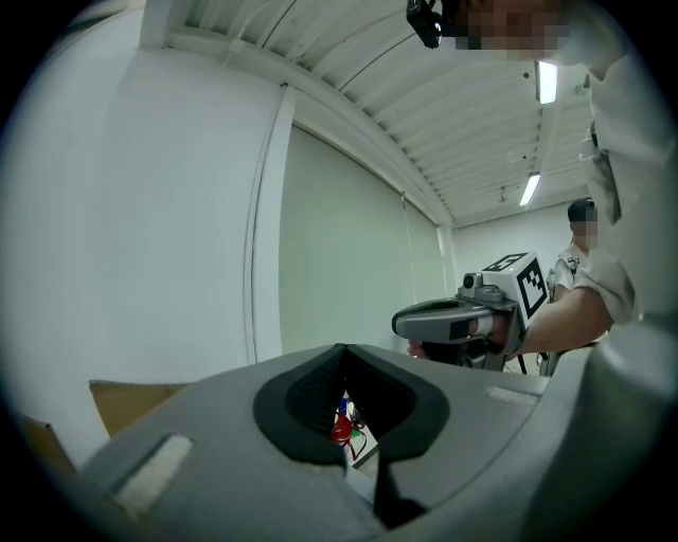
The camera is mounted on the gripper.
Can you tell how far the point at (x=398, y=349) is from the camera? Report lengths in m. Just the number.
1.483
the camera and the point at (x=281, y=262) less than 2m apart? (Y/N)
Y
